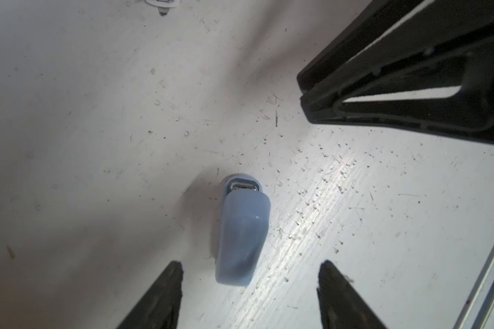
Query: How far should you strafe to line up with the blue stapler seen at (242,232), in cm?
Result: 0.2 centimetres left
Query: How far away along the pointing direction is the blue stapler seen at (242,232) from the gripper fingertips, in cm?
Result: roughly 2.5 centimetres
